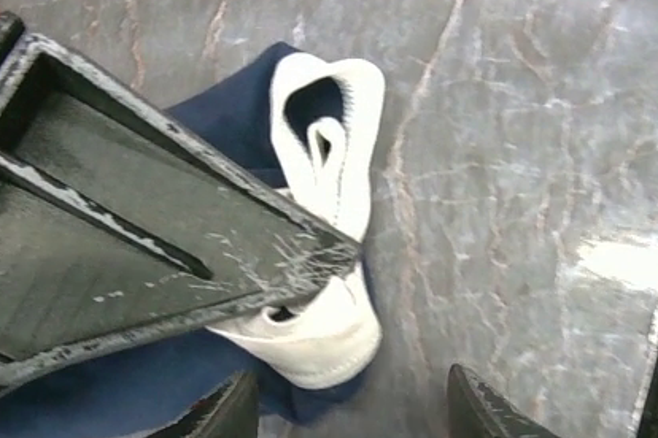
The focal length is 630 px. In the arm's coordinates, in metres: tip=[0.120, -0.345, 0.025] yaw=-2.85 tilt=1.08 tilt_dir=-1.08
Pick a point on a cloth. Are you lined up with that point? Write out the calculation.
Cloth: at (137, 389)
Where the gripper would land, going straight down: (370, 388)
Error right in the picture ~ -0.066 m
Error up in the picture ~ 0.001 m
Picture right, in the arm's axes = (cos(yaw), sin(yaw)) = (cos(-2.85), sin(-2.85)) = (-0.958, -0.287)
Picture up, in the arm's axes = (-sin(yaw), cos(yaw)) = (0.287, -0.958)
Move = error right * picture right + error up * picture up = -0.066 * (-0.958, -0.287) + 0.001 * (0.287, -0.958) = (0.064, 0.018) m
Goal = tip + move = (0.120, -0.345) + (0.064, 0.018) = (0.184, -0.327) m
Length of the move = sqrt(0.064**2 + 0.018**2) = 0.066 m
Lined up (within 0.02 m)? 0.066 >= 0.02, so no
